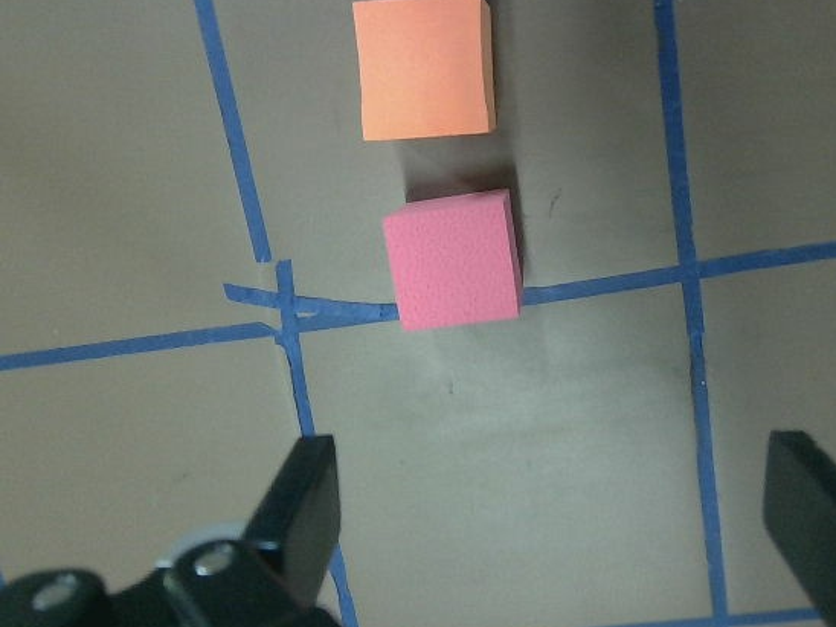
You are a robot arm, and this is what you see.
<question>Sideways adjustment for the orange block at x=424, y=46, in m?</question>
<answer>0.050 to the left</answer>
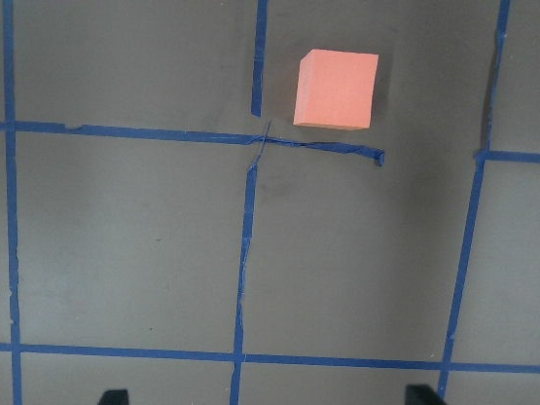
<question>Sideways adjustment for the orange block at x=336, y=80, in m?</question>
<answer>0.076 to the right</answer>
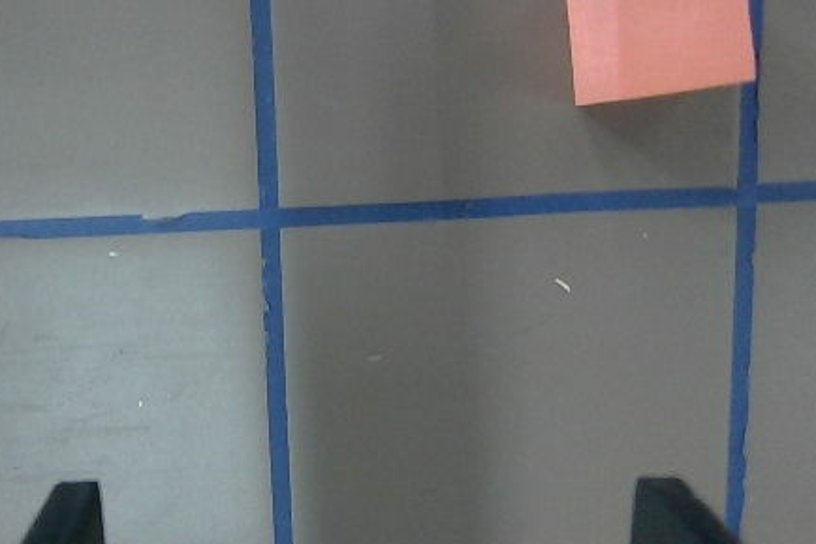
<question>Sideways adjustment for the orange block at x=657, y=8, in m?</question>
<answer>0.132 to the right</answer>
